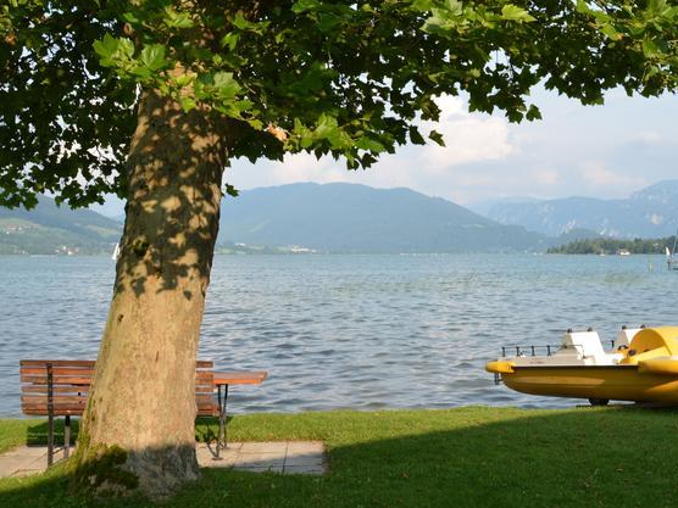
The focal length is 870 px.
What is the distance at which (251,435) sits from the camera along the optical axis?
1225 cm

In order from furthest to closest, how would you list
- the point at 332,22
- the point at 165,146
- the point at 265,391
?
the point at 265,391, the point at 165,146, the point at 332,22

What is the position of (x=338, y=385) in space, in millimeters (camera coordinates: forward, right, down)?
(25625, 20, 3823)

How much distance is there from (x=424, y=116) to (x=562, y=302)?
59.9 metres

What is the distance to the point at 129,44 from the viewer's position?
19.2 ft

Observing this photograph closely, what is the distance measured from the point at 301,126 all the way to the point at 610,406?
11.2 m

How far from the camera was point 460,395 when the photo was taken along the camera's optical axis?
23.1 meters

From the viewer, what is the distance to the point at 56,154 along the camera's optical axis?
11565mm

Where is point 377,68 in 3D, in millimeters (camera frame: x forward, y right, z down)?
(8452, 378, -1804)

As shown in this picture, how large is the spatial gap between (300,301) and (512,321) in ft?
85.3

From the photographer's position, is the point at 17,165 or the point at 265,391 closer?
the point at 17,165

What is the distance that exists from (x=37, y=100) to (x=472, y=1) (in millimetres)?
5993

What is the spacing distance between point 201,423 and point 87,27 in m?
6.61

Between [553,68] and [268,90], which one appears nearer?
[268,90]

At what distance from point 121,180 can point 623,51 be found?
6.98 m

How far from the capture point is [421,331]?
4285 centimetres

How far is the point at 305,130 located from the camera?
622cm

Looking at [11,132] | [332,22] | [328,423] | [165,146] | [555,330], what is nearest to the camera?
[332,22]

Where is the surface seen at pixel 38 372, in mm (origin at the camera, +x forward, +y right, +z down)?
(11049, -3569, 1414)

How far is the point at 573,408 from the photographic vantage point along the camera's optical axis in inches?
580

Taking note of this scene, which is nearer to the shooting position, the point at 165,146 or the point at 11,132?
the point at 165,146

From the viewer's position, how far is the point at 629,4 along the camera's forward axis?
625 cm

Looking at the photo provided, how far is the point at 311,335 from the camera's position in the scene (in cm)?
4176
